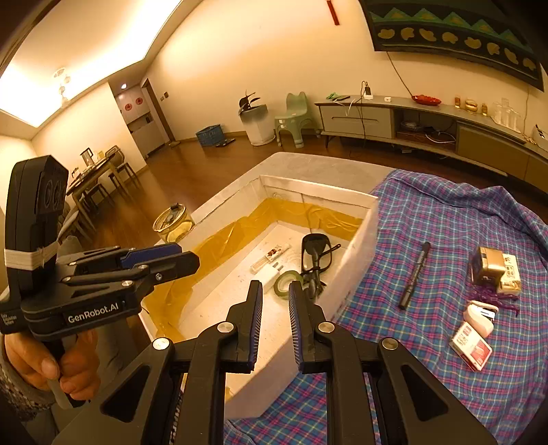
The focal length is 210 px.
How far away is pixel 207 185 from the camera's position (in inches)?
78.37

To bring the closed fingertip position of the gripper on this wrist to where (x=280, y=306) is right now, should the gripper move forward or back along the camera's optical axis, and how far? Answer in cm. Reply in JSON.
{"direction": "forward", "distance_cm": 17.8}

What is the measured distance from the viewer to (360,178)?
1.641 ft

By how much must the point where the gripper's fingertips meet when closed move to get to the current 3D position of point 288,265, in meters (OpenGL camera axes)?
(0.024, -0.021, -0.234)

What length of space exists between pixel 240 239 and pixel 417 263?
0.313 m

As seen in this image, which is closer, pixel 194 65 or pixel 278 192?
pixel 278 192

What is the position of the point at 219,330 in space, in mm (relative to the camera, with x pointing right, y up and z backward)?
(-22, -39, -75)

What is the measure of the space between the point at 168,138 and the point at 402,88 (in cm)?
530.6

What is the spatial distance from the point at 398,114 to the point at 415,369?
168.1 centimetres

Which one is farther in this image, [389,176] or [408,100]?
[408,100]

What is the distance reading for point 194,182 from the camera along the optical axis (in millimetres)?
2155

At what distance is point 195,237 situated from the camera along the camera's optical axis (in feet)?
1.039

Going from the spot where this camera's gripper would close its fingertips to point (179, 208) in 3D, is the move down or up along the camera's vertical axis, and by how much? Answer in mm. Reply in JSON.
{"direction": "up", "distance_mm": 88}

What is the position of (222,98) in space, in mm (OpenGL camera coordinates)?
(-744, 1940, -2550)

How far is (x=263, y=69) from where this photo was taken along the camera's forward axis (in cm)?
180.0

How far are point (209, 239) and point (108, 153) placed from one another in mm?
4056

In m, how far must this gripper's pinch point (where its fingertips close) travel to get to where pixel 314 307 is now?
0.039

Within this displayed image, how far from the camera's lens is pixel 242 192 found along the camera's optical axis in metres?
0.363

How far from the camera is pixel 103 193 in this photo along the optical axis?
3.163m

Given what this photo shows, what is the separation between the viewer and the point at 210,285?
362mm

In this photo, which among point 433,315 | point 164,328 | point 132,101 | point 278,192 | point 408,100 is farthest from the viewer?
point 132,101

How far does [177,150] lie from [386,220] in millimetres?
4478

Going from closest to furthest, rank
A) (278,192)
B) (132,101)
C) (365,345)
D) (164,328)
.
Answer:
(365,345) < (164,328) < (278,192) < (132,101)

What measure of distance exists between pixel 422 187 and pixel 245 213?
386mm

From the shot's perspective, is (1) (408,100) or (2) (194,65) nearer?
(1) (408,100)

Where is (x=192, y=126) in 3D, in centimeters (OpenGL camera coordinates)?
(-163.1, 211.0, -362.1)

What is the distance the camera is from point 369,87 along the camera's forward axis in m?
1.299
